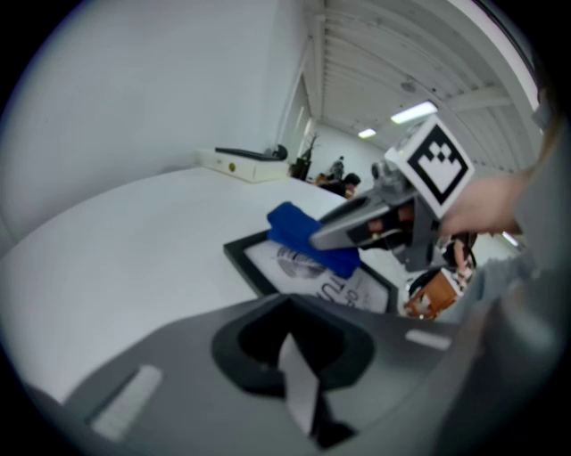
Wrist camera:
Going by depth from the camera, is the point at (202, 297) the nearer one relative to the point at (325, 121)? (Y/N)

Y

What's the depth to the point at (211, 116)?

0.485 meters

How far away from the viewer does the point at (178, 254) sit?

0.130 meters

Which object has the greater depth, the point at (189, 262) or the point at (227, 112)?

the point at (227, 112)

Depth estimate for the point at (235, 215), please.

0.227 meters

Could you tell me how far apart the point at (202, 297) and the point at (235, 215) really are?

0.151 meters

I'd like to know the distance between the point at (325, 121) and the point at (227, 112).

4.584 meters

